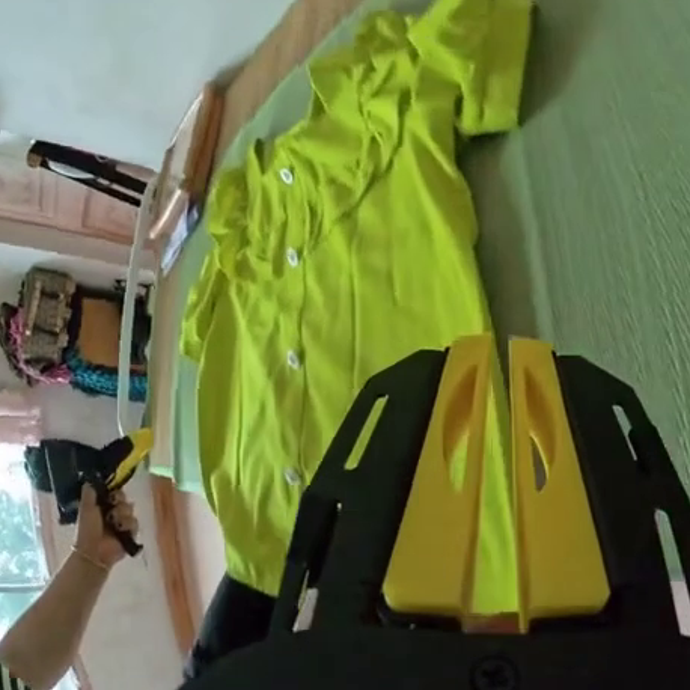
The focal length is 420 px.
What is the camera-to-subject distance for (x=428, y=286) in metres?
0.34

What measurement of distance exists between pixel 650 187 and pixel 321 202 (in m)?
0.38

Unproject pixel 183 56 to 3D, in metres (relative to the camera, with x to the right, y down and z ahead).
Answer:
(-0.461, -0.695, 0.931)

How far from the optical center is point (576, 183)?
0.24 meters

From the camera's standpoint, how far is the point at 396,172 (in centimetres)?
40.0

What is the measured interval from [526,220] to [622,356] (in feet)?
0.40

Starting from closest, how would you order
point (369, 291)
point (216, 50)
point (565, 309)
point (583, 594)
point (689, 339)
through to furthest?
1. point (583, 594)
2. point (689, 339)
3. point (565, 309)
4. point (369, 291)
5. point (216, 50)

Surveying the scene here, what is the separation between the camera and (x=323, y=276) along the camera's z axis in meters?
0.49

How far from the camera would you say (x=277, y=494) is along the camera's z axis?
1.696 ft

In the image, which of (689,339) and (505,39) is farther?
(505,39)

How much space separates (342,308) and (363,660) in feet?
1.33

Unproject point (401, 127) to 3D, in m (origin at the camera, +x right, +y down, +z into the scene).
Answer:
(0.044, -0.216, 0.394)

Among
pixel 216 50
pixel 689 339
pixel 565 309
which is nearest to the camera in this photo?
pixel 689 339

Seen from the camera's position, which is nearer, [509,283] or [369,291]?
[509,283]

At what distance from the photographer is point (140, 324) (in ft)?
8.54

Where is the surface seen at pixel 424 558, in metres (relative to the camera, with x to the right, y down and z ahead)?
(0.011, 0.035, 0.064)

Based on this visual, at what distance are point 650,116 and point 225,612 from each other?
0.69 meters

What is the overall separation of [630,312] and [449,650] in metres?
0.23

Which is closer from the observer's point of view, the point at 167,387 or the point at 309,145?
the point at 309,145

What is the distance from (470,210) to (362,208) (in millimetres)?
156

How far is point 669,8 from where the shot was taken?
7.29 inches

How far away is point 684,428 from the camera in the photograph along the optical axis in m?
0.17

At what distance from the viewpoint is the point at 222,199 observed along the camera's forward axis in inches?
29.40
